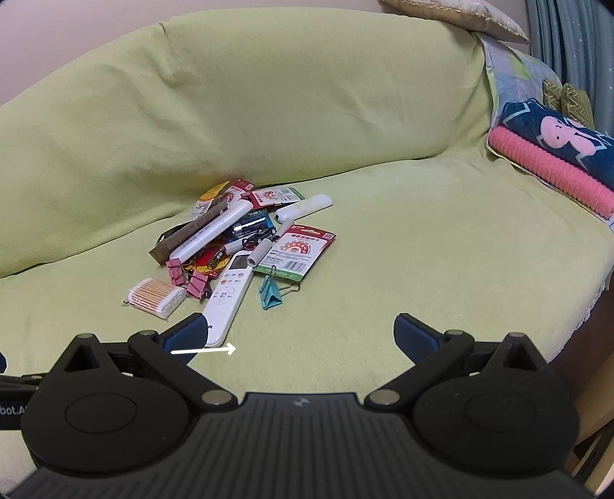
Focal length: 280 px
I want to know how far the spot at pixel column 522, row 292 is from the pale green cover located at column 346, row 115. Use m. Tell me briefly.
The distance is about 0.506 m.
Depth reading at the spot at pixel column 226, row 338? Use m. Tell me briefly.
0.309 m, roughly.
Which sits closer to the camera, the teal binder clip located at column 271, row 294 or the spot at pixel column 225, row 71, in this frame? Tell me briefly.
The teal binder clip located at column 271, row 294.
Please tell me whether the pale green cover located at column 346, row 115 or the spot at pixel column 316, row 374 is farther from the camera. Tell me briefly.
The pale green cover located at column 346, row 115 is the farther one.
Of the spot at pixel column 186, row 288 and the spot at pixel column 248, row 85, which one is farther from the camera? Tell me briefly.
The farther one is the spot at pixel column 248, row 85.
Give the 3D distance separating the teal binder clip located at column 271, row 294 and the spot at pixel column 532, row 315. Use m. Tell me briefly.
Close to 0.334 m.
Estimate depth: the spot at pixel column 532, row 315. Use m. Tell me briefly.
Depth: 0.273 m.
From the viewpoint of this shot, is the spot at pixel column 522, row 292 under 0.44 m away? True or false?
True
